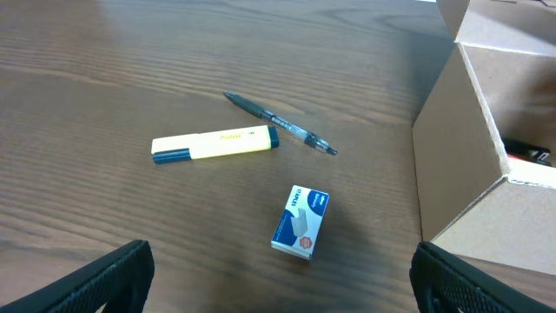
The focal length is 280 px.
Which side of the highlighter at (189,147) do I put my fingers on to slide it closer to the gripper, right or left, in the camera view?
Left.

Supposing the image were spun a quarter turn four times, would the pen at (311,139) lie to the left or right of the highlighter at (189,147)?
Right.

